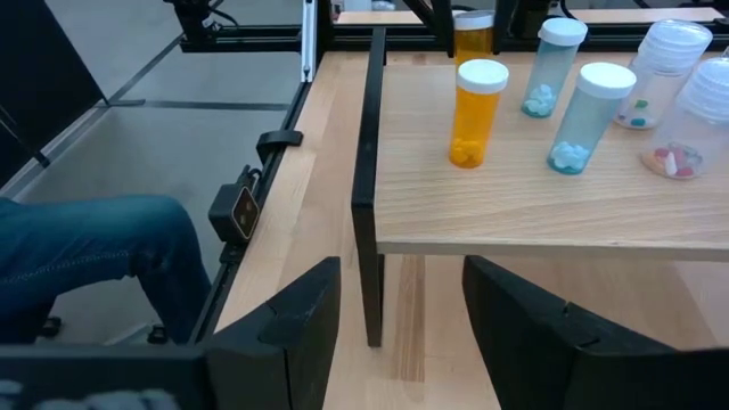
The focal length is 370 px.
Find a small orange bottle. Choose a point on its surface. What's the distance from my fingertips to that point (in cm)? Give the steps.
Where the fingertips would meet: pixel (402, 269), depth ≈ 10.9 cm
Small orange bottle: pixel (482, 79), depth ≈ 19.3 cm
Forward = object depth − fingertip depth = 19.3 − 10.9 = 8.4 cm
Right of the fingertips ≈ 5.0 cm
Down from the fingertips ≈ -8.5 cm
Distance = √(forward² + right² + down²) = √(8.4² + 5.0² + (-8.5)²) = 13.0 cm
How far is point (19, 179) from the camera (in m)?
1.66
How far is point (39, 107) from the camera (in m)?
1.76
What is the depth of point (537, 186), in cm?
22.2
